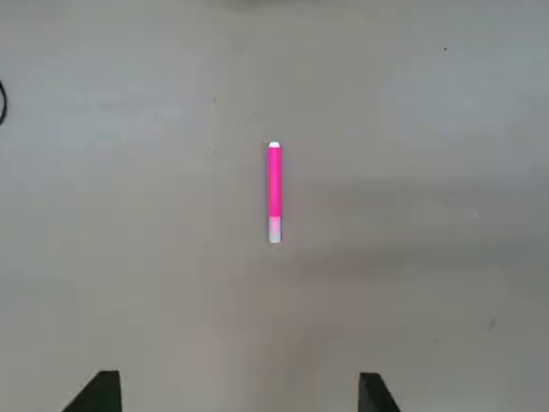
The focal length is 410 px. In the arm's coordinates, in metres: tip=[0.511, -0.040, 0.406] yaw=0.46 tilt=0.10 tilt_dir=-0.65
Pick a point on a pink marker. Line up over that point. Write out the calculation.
Pink marker: pixel (275, 178)
Going straight down, the gripper lands at: (249, 219)
Offset right in the image ≈ 0.034 m
Offset up in the image ≈ 0.056 m
Image right, in the arm's axes = (cos(yaw), sin(yaw)) = (cos(0.46), sin(0.46)) = (0.896, 0.444)
Image up, in the arm's axes = (-sin(yaw), cos(yaw)) = (-0.444, 0.896)
Move = offset right × image right + offset up × image up = 0.034 × (0.896, 0.444) + 0.056 × (-0.444, 0.896) = (0.006, 0.065) m
Target = tip + move = (0.511, -0.040) + (0.006, 0.065) = (0.517, 0.025) m
Length of the move = √(0.006² + 0.065²) = 0.065 m
Lined up before the move (within 0.02 m)? 0.065 ≥ 0.02, so no
